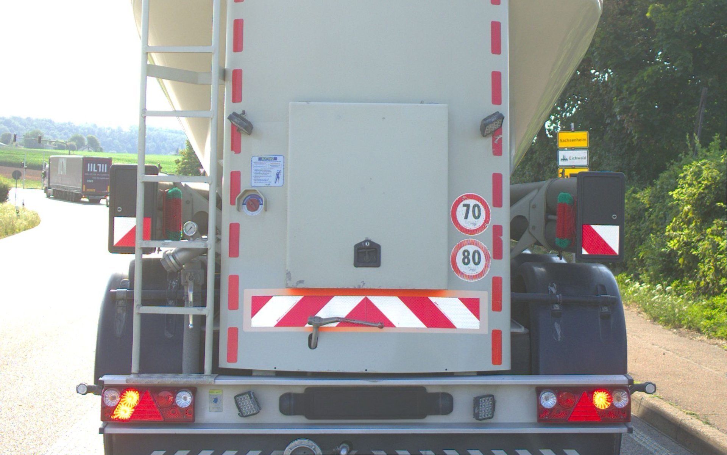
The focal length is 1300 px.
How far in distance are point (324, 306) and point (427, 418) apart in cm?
69

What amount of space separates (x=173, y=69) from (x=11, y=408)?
13.2ft

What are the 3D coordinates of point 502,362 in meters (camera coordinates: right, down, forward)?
(0.64, 0.63, 5.90)

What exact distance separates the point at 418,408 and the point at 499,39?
175 centimetres

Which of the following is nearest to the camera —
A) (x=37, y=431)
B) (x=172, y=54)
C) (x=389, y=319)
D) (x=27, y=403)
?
(x=389, y=319)

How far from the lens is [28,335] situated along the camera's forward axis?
14.7m

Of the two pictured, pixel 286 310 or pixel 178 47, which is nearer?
pixel 286 310

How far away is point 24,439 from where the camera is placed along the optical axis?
8.40 metres

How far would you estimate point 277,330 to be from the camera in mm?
5842

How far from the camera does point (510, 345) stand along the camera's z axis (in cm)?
594

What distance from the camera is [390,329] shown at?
19.1 feet

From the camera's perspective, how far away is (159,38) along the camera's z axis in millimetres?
6668

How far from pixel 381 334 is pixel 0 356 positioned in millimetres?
7677

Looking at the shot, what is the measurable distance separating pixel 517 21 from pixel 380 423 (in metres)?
1.99

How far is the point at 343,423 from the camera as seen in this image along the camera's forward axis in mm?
5867

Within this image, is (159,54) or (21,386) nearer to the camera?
(159,54)

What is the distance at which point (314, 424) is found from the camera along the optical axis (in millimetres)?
5860

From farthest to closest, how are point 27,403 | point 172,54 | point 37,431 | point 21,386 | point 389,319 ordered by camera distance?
point 21,386 > point 27,403 > point 37,431 > point 172,54 > point 389,319

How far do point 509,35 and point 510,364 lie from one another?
1.53m

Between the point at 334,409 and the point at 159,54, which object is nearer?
the point at 334,409

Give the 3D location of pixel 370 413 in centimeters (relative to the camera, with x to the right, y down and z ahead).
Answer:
(4, 86, 588)

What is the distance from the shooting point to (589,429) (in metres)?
5.81

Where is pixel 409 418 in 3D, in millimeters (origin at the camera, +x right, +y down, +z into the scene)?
(217, 877, 5870)
